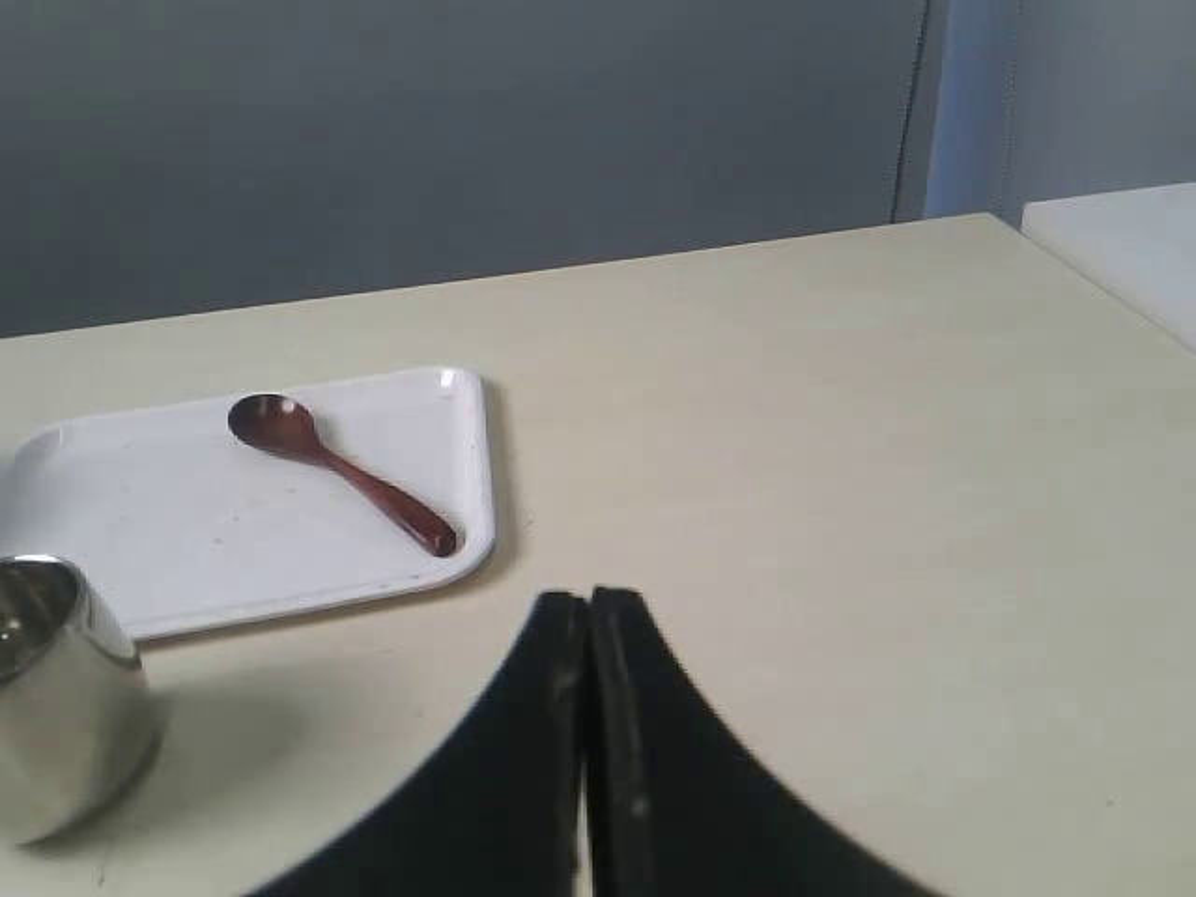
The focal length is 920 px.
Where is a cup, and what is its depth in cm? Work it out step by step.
Location: (58, 690)
Opposite edges: (79, 570), (79, 821)
Size in the image = 821 - 570 = 251 px
Physical size ≈ 8.1 cm
Depth = focal length * physical size / size in the image = 920 * 8.1 / 251 = 29.7 cm
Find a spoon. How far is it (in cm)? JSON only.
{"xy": [342, 475], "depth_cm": 46.7}
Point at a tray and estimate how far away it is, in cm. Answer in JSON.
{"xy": [148, 524], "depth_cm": 45.1}
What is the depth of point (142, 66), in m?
0.792
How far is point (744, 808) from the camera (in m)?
0.071
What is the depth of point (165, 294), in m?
0.890
